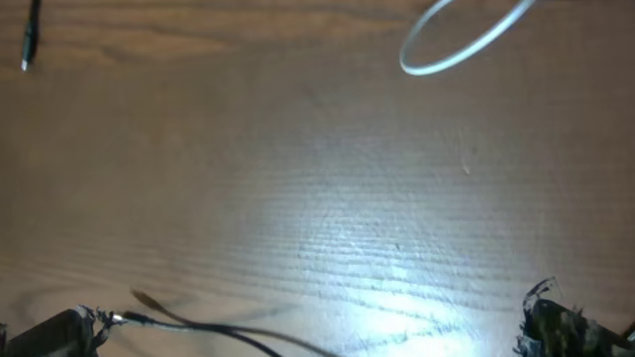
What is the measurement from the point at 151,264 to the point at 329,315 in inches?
5.82

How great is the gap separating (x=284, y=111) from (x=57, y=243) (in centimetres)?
24.4

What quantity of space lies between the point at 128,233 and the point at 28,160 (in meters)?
0.110

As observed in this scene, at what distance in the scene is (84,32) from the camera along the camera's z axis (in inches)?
11.86

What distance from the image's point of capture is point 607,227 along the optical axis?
233 mm

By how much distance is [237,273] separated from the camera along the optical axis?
31.2cm

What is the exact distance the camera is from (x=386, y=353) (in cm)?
29.0

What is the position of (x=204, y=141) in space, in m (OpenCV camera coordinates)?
(-0.078, -0.025, 0.293)

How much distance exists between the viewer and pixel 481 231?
9.96 inches

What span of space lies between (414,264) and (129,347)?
262mm

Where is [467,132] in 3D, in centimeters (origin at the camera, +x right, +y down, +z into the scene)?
(8.2, -2.5, 24.3)

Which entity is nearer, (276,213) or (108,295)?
(276,213)

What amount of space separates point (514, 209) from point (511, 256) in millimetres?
28

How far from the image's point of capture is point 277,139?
0.277m

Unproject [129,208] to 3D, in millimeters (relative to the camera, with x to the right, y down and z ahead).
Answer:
(-146, 23, 327)

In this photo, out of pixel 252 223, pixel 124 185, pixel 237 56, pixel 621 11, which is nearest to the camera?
pixel 621 11

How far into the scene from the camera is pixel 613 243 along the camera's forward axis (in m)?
0.234

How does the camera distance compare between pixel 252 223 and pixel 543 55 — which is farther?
pixel 252 223

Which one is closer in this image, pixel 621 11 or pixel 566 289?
pixel 621 11

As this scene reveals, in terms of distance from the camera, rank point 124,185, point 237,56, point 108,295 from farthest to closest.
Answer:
point 108,295 → point 124,185 → point 237,56

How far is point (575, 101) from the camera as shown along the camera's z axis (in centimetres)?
22.4

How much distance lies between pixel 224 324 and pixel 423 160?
196 mm

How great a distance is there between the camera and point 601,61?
0.217 metres
